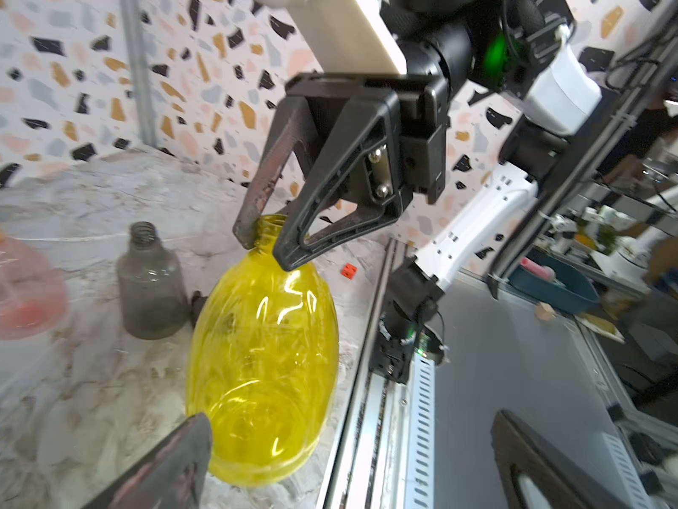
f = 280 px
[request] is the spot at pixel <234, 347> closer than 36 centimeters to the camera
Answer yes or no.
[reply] yes
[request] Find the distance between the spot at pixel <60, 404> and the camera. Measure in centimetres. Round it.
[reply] 34 centimeters
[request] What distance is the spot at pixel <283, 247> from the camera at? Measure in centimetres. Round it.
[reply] 14 centimeters
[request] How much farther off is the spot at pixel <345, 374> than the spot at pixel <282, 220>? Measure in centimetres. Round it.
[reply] 30 centimeters
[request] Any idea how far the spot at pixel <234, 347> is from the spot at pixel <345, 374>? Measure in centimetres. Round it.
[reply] 34 centimeters
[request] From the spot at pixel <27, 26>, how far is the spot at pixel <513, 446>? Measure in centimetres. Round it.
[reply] 89 centimeters
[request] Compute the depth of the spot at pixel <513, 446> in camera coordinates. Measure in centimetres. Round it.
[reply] 8 centimeters
